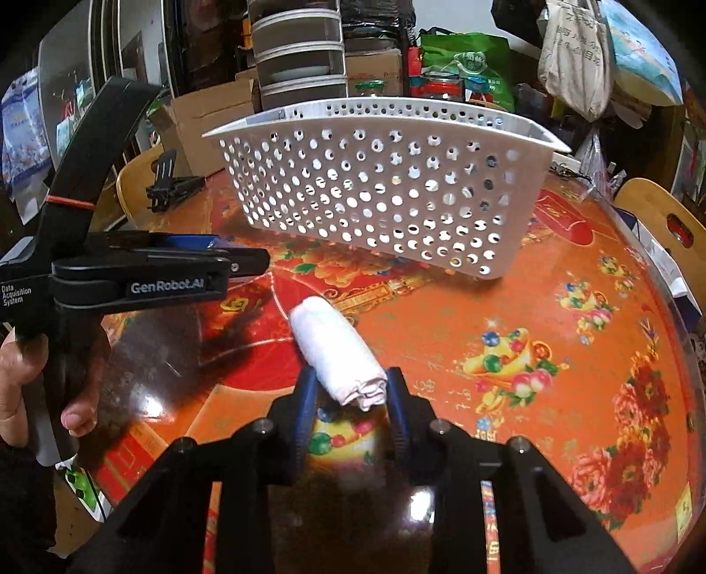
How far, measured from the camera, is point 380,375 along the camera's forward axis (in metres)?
0.12

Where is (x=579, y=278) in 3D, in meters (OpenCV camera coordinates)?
(0.230, -0.024, 0.199)

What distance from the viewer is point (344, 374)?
119 millimetres

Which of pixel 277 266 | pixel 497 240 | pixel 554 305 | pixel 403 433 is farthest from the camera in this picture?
pixel 277 266

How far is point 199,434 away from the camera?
5.37 inches

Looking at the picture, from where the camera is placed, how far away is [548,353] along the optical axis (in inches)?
6.01

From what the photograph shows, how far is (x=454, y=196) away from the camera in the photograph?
0.15 metres

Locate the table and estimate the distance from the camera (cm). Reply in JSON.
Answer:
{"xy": [552, 318], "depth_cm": 17.2}

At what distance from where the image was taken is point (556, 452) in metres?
0.11

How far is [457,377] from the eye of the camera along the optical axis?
15.2 centimetres

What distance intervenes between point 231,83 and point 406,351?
0.63m

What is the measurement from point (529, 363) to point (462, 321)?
0.190ft

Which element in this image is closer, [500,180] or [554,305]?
[500,180]

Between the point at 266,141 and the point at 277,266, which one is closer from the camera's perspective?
the point at 266,141

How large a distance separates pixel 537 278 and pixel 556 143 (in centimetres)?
13.4

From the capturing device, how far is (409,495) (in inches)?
4.29

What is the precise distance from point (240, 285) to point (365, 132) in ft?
0.53

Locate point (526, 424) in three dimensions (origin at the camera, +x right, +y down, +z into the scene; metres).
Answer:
(0.105, 0.072, 0.124)
